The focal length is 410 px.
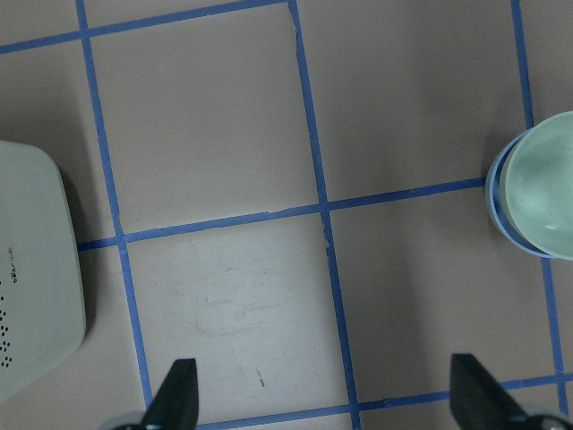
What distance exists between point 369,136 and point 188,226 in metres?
0.233

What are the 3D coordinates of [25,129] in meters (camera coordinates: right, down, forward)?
(-0.311, -0.100, 0.484)

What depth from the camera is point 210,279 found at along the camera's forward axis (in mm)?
486

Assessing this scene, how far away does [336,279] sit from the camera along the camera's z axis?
1.576 feet

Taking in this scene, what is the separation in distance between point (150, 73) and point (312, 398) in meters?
0.422

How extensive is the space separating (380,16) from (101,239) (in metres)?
0.410

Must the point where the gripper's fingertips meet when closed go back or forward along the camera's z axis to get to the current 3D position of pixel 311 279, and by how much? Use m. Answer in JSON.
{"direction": "forward", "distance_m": 0.321}

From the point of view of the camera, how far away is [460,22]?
46.0 cm

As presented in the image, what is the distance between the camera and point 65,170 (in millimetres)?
485

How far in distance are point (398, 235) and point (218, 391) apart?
28.3 cm

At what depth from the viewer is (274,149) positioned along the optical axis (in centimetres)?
47.5

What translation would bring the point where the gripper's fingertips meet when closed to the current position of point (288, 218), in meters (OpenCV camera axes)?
(-0.014, -0.054, 0.318)

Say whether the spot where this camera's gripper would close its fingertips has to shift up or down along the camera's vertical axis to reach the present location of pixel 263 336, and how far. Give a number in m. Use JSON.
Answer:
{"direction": "down", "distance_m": 0.085}

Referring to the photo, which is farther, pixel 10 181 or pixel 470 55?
pixel 470 55

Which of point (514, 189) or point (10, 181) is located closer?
point (10, 181)

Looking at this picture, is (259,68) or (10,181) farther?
(259,68)

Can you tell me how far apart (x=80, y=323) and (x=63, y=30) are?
33.7 cm

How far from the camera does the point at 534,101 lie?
1.518 feet

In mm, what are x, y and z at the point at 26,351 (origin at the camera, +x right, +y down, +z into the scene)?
(-237, 123, 370)

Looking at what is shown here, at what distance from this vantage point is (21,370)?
0.363 m

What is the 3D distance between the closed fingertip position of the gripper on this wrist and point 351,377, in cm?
35.7

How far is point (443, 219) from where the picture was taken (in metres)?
0.473

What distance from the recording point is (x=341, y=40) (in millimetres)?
466

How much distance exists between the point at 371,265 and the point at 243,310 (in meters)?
0.158

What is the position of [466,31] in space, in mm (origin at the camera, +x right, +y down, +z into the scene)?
(196, -203, 460)
